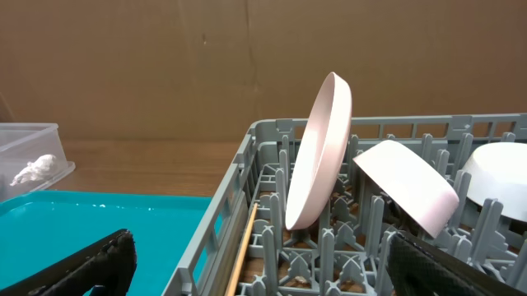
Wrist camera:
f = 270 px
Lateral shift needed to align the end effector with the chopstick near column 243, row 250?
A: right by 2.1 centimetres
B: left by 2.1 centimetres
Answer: B
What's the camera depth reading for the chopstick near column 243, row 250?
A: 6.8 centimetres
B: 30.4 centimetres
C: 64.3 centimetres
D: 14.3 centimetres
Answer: B
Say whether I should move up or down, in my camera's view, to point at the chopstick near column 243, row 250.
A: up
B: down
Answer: B
